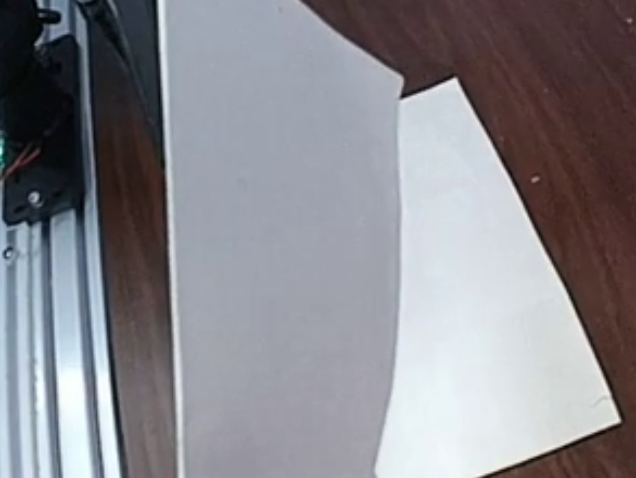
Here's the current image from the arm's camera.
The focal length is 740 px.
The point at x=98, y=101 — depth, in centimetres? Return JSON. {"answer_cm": 58.5}
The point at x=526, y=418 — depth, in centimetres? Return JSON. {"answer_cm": 37.3}
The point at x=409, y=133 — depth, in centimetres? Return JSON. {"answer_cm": 48.4}
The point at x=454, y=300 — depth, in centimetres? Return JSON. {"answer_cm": 41.8}
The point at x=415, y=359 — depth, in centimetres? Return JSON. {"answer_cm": 40.6}
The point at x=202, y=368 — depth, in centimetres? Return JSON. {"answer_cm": 9.1}
